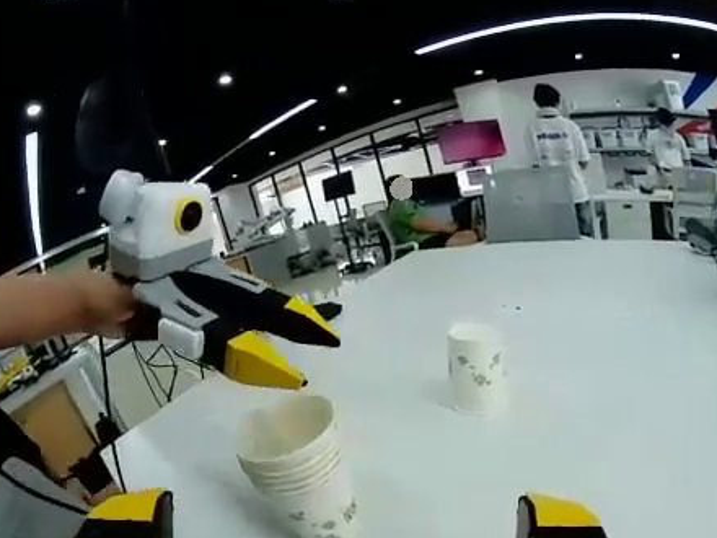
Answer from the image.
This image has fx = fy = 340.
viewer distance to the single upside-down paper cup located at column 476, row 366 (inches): 12.7
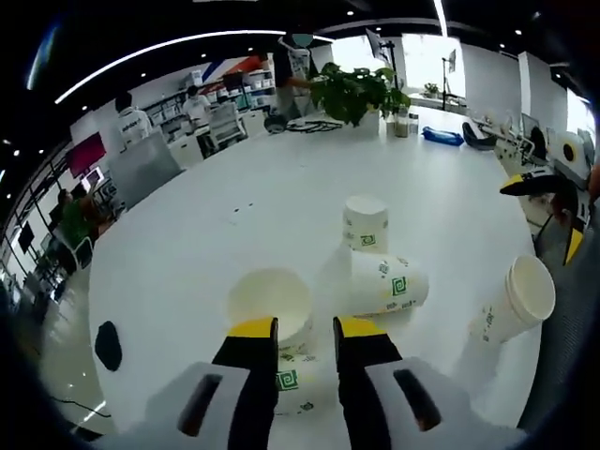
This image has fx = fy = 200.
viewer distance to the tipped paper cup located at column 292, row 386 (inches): 4.3
